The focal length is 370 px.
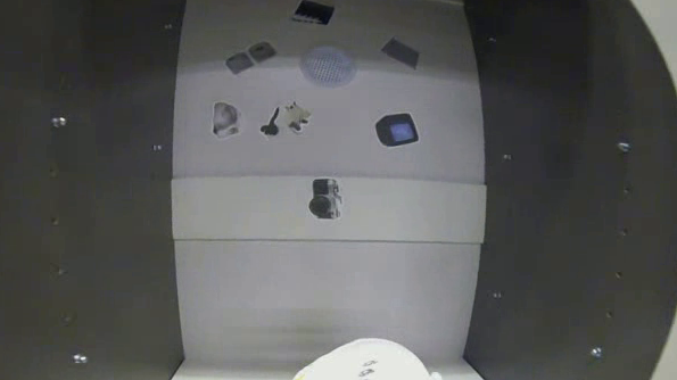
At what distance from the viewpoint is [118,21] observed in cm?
24.1

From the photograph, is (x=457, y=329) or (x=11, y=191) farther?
(x=457, y=329)

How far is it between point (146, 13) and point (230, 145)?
198 millimetres

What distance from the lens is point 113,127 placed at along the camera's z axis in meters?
0.252

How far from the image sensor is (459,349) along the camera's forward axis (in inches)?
16.60

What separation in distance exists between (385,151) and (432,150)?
2.28 inches

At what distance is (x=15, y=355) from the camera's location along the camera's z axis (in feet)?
0.374

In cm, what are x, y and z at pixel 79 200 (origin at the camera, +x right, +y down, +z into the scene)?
(-16.6, -0.2, 20.2)

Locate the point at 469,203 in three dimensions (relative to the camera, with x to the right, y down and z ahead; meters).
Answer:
(0.156, 0.011, 0.429)

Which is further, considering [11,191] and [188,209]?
[188,209]

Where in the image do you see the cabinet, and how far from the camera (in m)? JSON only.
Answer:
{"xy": [50, 230], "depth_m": 0.167}

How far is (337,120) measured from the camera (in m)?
0.423

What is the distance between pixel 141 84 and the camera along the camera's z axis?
305mm

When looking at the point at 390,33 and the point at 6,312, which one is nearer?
the point at 6,312

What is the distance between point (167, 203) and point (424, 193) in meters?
0.287

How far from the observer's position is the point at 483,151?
0.438 m

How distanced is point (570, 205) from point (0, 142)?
384 mm

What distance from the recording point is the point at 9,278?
12.5 centimetres
